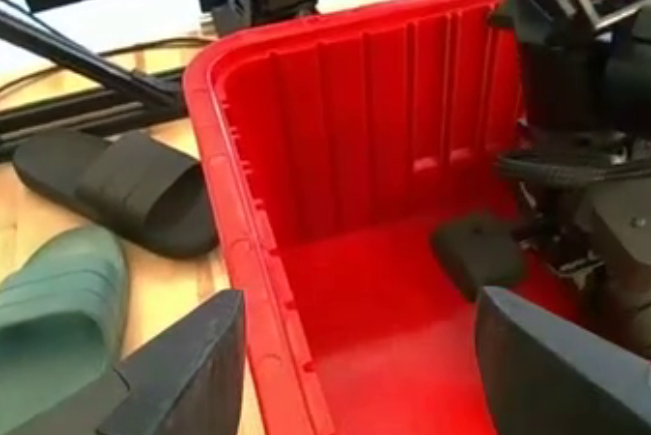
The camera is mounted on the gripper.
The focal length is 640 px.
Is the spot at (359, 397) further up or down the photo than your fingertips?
down
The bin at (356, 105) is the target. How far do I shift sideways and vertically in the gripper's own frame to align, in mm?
23 right, 38 down
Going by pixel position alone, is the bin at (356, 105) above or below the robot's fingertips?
above
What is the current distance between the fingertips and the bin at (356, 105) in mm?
367
